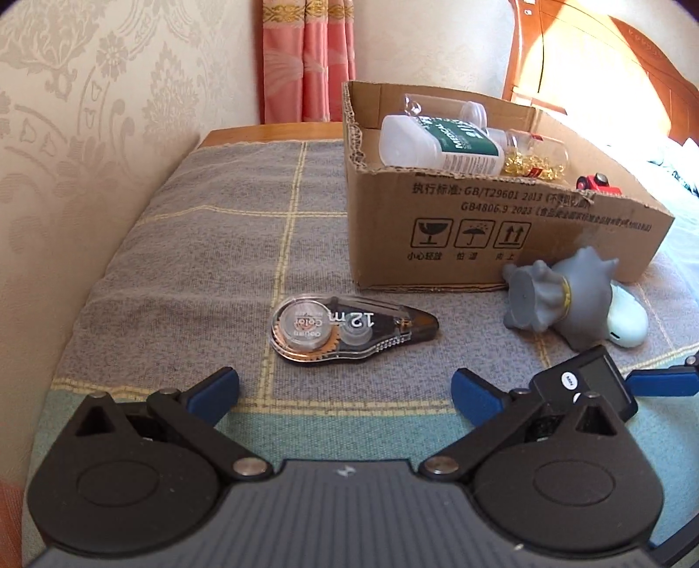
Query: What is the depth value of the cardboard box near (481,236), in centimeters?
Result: Its depth is about 15.8cm.
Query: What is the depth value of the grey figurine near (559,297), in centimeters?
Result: Its depth is about 13.8cm.
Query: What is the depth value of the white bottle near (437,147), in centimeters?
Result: Its depth is about 19.8cm.
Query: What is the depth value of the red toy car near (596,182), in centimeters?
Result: Its depth is about 18.3cm.
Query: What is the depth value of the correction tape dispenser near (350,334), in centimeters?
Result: Its depth is about 15.9cm.
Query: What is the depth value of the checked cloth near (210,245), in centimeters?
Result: Its depth is about 20.5cm.
